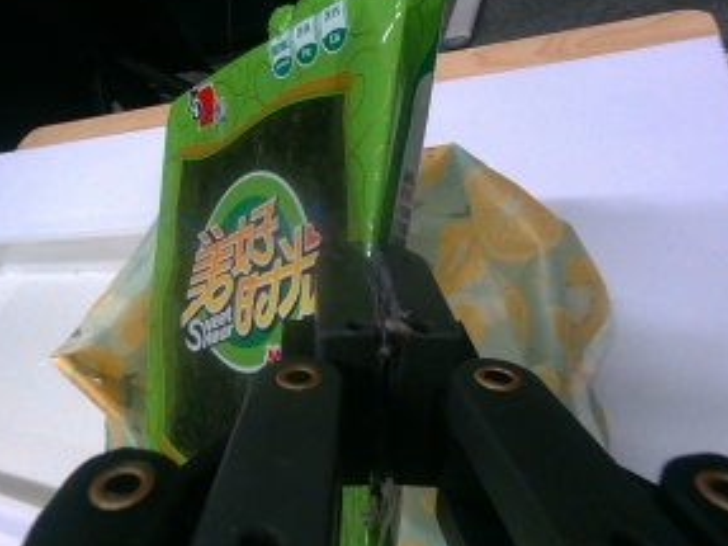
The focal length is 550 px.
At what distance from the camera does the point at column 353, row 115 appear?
About 4.6 inches.
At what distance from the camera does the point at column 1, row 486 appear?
About 14.4 inches.
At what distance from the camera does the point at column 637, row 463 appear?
About 10.1 inches.
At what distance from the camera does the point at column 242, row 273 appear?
About 6.1 inches.
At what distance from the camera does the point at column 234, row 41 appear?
About 62.9 inches.
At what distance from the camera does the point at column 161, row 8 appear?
About 56.0 inches.
